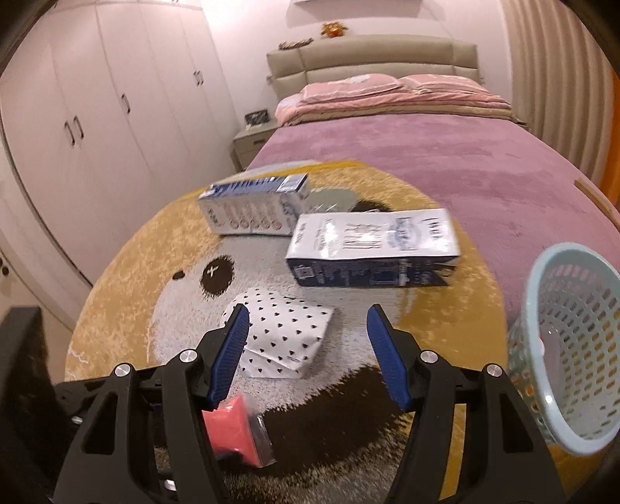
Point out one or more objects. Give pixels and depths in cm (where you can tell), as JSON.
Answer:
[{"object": "purple cover", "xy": [426, 155], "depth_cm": 74.1}, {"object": "pale blue basket", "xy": [573, 349]}, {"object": "white dotted paper pack", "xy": [286, 333], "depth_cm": 16.5}]

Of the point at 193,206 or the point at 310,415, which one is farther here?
the point at 193,206

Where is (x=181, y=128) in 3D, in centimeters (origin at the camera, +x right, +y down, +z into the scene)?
(-88.0, -85.1, 131.8)

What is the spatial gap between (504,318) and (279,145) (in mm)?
1188

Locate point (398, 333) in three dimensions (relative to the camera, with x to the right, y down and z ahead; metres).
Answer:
(0.037, 0.034, 0.091)

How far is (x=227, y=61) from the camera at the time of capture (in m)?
1.638

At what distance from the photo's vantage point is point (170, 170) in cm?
125.0

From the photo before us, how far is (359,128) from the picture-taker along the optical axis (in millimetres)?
1080

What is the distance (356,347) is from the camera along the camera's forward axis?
0.158 metres

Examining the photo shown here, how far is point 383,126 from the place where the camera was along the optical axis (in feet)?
3.453

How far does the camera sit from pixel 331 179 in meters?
0.317

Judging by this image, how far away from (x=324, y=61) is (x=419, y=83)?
0.826m

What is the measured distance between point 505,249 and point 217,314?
54.2 centimetres

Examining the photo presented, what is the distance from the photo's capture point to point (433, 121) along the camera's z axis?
1.042 meters

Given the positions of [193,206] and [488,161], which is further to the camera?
[488,161]

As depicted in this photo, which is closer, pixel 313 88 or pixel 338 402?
pixel 338 402

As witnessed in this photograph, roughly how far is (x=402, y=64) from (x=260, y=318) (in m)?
2.136

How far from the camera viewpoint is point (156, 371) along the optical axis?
0.068 meters
